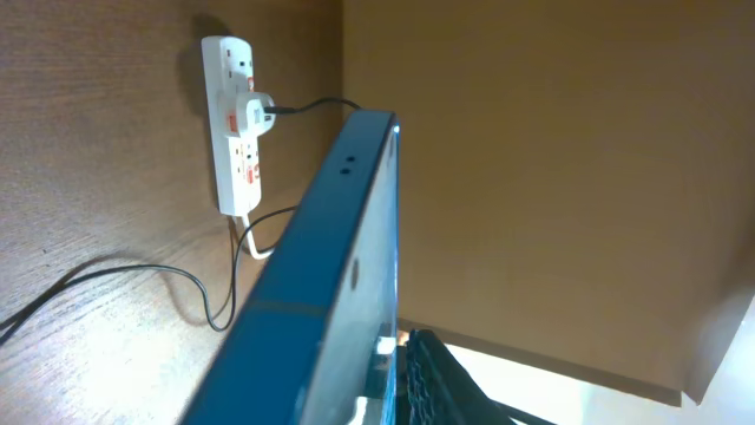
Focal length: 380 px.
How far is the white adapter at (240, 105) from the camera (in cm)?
44.8
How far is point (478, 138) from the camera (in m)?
0.750
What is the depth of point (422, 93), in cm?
76.0
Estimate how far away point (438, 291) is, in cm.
89.9
